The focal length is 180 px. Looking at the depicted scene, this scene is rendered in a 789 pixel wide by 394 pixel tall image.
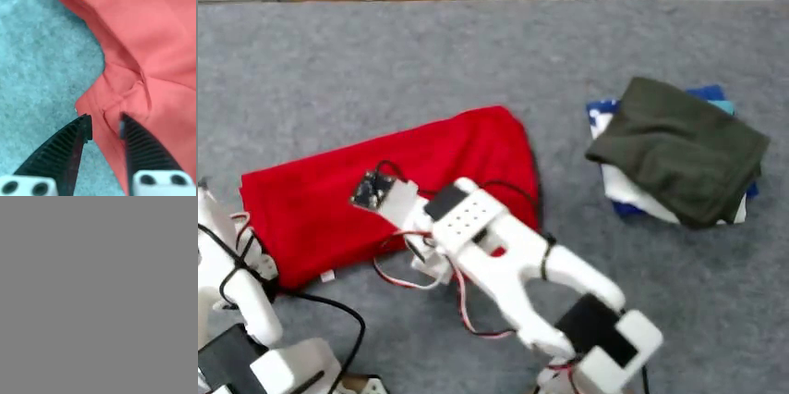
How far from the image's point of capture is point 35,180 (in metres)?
0.08

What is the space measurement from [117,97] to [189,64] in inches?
1.98

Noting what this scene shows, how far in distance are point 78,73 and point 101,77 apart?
17 mm

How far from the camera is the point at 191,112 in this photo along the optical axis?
0.13 meters

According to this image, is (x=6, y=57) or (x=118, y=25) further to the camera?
(x=6, y=57)

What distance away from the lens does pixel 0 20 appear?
119 mm

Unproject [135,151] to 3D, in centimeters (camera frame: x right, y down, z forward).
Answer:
(2.0, 2.7, 9.6)

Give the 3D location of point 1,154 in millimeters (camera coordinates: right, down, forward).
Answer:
(-83, 48, 164)

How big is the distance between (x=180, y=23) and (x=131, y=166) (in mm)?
86

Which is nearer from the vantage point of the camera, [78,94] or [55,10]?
[55,10]

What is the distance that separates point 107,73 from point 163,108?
0.05 m

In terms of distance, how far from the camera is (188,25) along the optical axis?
0.359 ft

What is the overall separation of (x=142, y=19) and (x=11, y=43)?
85mm

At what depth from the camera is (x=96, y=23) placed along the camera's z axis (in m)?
0.11

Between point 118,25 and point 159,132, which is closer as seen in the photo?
point 118,25

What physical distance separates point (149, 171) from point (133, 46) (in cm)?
7.0

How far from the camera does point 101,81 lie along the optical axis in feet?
0.42

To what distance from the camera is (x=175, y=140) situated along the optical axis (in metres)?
0.14

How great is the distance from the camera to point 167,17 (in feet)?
0.35

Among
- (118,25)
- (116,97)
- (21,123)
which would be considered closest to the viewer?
(118,25)

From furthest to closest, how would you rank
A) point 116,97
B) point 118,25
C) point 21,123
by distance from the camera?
1. point 21,123
2. point 116,97
3. point 118,25

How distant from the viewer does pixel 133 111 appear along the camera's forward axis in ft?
0.43

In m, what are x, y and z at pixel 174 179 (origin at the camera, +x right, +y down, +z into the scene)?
(0.031, 0.034, 0.076)
